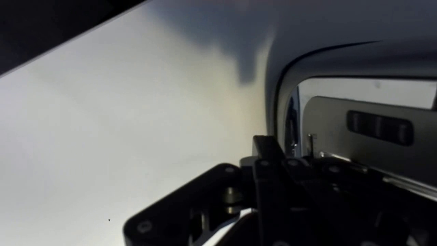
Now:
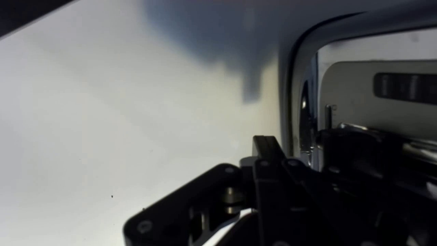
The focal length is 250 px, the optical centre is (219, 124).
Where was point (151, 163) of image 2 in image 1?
[146, 186]
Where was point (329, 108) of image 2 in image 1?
[310, 136]
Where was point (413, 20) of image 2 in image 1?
[377, 67]
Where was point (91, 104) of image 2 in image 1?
[89, 131]
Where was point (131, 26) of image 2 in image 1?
[128, 59]
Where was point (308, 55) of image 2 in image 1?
[291, 85]
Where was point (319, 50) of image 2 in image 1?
[299, 84]
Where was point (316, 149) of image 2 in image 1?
hidden
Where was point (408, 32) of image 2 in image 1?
[373, 79]
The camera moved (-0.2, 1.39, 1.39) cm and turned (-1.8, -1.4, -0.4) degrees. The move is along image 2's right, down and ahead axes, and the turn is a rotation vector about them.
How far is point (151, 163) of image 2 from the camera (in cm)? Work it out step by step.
Match in image 1: (146, 186)
Lens distortion: small
Corrected for the turn = (146, 186) rotated by (1.8, 1.4, 0.4) degrees = (153, 177)
Disparity in y = 177 - 163 = 14 px
Pixels from centre = 177 - 124 = 53 px
Depth = (focal length * move down - pixels from centre * move ahead) / disparity = (250 * 1.39 - 53 * 1.39) / 14 = (347.5 - 73.67) / 14 = 273.83 / 14 = 19.6 cm
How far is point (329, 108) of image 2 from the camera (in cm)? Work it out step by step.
Match in image 1: (310, 136)
Lens distortion: small
Corrected for the turn = (310, 136) rotated by (1.8, 1.4, 0.4) degrees = (317, 129)
Disparity in y = 129 - 108 = 21 px
Pixels from centre = 129 - 124 = 5 px
Depth = (focal length * move down - pixels from centre * move ahead) / disparity = (250 * 1.39 - 5 * 1.39) / 21 = (347.5 - 6.95) / 21 = 340.55 / 21 = 16.2 cm
